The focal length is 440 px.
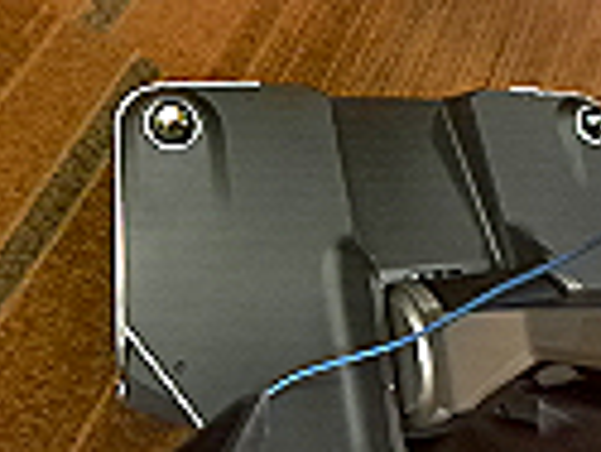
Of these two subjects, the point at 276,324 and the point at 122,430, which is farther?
the point at 122,430

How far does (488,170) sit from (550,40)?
68.3 cm

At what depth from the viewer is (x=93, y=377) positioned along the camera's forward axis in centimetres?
65.2

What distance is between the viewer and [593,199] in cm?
55.1

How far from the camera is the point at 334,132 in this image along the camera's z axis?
47.8 centimetres

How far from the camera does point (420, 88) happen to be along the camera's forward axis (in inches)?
34.04

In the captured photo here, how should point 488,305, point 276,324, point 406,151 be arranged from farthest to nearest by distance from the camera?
point 406,151 > point 276,324 > point 488,305

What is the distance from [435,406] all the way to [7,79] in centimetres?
76.6

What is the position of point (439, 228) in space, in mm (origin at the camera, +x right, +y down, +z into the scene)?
(164, 3, 504)

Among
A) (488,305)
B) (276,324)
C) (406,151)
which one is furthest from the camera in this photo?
(406,151)

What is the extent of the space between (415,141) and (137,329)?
0.371 metres

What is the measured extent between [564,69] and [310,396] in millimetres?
998

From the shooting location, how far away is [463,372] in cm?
33.4

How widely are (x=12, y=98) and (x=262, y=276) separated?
21.79 inches

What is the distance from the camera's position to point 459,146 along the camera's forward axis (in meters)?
0.552

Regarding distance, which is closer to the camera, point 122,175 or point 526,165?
point 122,175

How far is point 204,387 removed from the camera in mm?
386

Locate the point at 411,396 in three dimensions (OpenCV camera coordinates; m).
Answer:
(0.096, 0.148, 0.371)

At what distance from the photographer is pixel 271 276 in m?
0.428

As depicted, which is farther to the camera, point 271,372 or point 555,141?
point 555,141

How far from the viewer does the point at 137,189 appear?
1.408 ft

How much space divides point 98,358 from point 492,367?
0.560 m

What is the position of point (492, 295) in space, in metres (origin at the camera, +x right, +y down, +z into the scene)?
(0.145, 0.053, 0.320)
